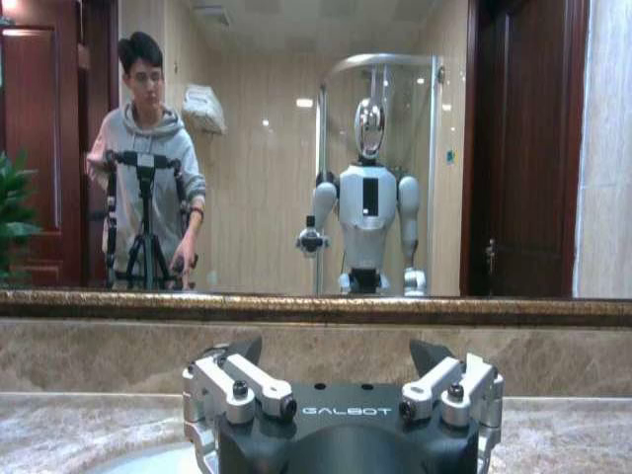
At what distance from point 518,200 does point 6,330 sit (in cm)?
194.1

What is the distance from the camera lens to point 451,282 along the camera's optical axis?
80.15 inches

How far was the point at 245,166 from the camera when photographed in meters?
3.098

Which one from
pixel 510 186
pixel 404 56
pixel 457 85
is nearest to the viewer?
pixel 510 186

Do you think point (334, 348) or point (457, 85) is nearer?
point (334, 348)

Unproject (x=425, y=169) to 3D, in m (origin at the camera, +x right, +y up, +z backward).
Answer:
(0.795, 0.408, -2.468)

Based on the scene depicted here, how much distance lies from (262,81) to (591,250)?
2751mm

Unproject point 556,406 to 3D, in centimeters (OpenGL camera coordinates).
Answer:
(53.1, -28.3, -72.2)

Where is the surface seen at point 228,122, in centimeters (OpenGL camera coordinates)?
(-89.9, 84.9, -309.4)

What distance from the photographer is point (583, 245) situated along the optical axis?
1.294m

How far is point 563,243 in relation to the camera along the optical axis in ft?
4.358

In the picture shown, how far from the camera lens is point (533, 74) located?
4.991 ft

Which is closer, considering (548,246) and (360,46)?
(548,246)

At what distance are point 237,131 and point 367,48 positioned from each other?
136.6 centimetres

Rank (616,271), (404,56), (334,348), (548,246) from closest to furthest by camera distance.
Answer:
(334,348) → (616,271) → (548,246) → (404,56)

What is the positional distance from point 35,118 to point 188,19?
115.3cm

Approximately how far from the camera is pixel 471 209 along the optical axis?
73.39 inches

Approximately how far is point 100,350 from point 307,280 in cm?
239.4

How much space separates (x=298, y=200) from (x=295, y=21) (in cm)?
117.1

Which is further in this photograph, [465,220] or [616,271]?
[465,220]

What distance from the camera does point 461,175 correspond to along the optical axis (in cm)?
195.9

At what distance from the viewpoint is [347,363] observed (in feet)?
2.394

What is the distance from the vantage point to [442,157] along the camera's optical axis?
88.44 inches
